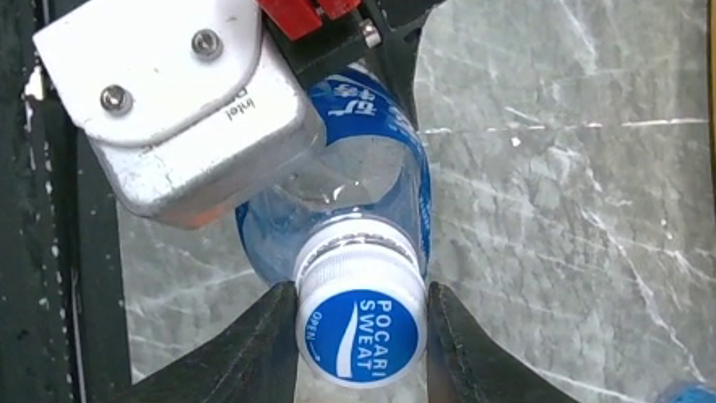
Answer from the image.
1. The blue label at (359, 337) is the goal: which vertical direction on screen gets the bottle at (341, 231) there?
down
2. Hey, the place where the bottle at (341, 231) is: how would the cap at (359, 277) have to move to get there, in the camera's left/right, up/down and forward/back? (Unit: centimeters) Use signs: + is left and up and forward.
0.5, 0.9, 1.6
